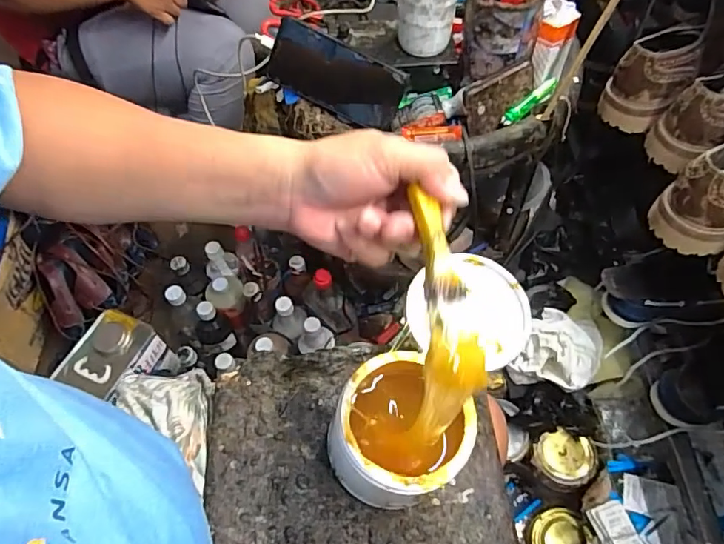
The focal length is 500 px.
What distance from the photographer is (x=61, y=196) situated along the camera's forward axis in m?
0.343

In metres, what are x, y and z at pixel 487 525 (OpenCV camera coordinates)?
(0.105, 0.212, 0.420)

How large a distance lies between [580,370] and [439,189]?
565 mm

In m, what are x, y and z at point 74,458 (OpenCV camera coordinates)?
(-0.153, 0.099, 0.265)

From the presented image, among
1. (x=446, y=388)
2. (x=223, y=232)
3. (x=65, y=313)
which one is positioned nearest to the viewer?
(x=446, y=388)

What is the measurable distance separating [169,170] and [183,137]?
2.4 centimetres

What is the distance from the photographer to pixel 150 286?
1.131 metres

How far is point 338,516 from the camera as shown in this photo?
1.332 ft

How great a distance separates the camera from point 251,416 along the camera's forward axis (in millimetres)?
440

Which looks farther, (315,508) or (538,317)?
(538,317)

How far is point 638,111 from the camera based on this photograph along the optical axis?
623 millimetres

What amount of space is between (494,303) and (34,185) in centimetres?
36.5

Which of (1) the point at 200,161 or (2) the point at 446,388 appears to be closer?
(2) the point at 446,388

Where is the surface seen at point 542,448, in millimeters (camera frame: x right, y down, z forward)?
(296, 288, 820)

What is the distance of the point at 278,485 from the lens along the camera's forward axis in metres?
0.413

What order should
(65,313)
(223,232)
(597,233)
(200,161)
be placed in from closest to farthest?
(200,161)
(597,233)
(65,313)
(223,232)

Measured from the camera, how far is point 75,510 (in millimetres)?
255

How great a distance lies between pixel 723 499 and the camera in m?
0.706

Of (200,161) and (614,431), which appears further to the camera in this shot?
(614,431)

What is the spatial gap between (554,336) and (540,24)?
455mm

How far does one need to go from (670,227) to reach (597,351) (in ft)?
1.020

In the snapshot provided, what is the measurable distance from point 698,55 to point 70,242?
1098 millimetres

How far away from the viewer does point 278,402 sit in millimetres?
451
